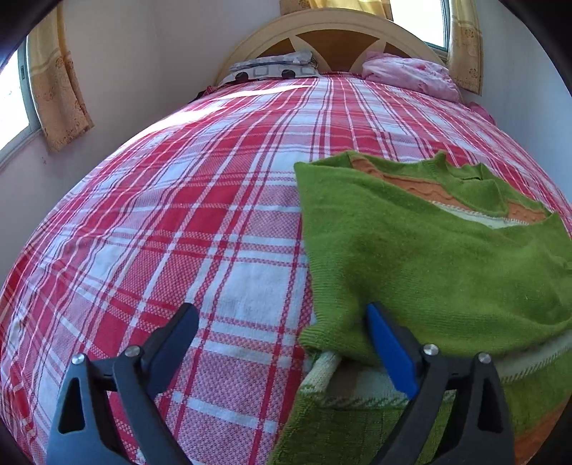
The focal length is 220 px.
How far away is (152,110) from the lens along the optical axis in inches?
49.41

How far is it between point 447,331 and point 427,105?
0.78m

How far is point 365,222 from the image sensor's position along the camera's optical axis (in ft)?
0.42

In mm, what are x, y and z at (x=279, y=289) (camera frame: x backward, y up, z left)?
(-136, -29, 0)

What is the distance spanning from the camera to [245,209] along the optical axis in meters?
0.19

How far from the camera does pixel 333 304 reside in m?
0.10

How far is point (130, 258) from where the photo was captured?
0.17 meters

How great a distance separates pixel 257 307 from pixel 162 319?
6.6 centimetres

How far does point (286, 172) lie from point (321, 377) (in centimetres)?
19.6

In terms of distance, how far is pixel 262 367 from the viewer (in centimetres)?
10.3

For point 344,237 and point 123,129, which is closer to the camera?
point 344,237

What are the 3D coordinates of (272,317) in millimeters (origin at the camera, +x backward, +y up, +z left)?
(-123, -43, 4)

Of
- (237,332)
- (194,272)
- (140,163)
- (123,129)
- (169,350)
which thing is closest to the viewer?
(169,350)

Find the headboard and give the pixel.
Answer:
(332, 28)

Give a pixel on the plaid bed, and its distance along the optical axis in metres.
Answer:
[178,214], 0.200 metres

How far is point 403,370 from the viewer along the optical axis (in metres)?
0.06

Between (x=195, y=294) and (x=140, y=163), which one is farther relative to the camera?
(x=140, y=163)

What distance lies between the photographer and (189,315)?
96mm

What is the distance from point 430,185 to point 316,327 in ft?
0.65
